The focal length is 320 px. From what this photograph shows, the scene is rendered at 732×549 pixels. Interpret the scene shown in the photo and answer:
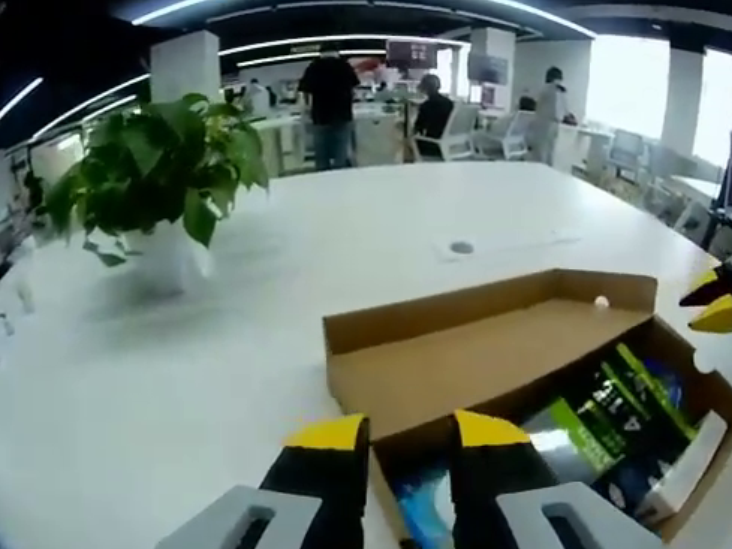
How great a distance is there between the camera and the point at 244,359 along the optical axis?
336 millimetres

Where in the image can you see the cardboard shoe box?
[710,406]

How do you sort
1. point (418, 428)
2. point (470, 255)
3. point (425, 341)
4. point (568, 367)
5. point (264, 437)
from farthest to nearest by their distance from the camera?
point (470, 255) > point (425, 341) > point (264, 437) > point (568, 367) > point (418, 428)

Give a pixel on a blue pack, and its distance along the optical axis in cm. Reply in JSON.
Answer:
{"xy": [425, 506], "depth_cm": 16.4}

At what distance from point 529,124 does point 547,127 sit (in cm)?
27.0

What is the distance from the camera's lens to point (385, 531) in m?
0.176

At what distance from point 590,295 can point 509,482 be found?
1.109ft

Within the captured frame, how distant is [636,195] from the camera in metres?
2.958

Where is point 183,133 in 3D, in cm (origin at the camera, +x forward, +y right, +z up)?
(30.8, -22.6, 16.6)

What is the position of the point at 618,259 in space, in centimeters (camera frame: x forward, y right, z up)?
(45.8, 47.5, 3.0)

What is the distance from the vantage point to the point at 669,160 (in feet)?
8.293

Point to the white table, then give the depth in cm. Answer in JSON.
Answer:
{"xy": [145, 368], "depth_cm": 32.0}

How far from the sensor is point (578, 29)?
3.185 m

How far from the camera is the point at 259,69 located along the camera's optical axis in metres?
5.326

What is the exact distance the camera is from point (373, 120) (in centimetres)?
280.7

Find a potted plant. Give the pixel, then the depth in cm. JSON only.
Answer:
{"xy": [159, 174], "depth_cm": 32.1}

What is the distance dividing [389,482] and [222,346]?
0.261m

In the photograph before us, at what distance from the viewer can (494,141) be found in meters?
2.804

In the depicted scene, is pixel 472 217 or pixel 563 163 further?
pixel 563 163

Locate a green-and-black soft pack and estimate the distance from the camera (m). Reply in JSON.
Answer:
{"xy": [607, 406], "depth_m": 0.176}

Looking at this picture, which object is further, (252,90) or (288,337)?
(252,90)

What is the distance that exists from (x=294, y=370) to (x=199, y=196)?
0.235m
